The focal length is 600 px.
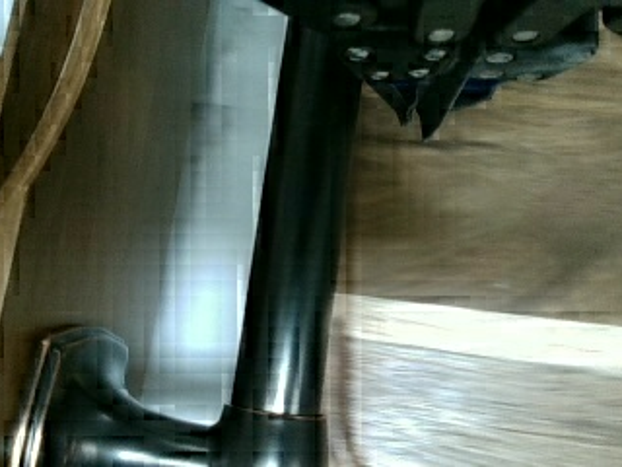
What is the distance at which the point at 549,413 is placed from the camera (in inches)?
7.83

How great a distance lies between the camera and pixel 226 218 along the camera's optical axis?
0.737ft

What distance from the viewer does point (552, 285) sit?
206 millimetres

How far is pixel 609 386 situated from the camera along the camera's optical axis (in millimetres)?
199

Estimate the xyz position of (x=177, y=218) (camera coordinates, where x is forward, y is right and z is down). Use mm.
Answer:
(225, -50, -6)

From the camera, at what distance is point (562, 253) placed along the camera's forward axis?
207 millimetres

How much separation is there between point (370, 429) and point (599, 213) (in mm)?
108

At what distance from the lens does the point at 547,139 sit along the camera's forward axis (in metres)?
0.21

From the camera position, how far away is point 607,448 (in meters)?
0.20

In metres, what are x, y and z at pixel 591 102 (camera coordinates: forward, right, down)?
(0.216, 0.100, -0.047)

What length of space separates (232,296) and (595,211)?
0.430ft

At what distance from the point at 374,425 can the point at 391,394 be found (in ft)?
0.04

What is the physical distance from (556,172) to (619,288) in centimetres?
4.4

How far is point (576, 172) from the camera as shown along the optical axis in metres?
0.21

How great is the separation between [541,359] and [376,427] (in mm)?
59

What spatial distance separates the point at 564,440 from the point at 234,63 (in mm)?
179

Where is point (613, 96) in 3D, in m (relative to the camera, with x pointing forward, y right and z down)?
(0.216, 0.108, -0.049)

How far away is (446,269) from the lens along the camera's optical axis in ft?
0.68
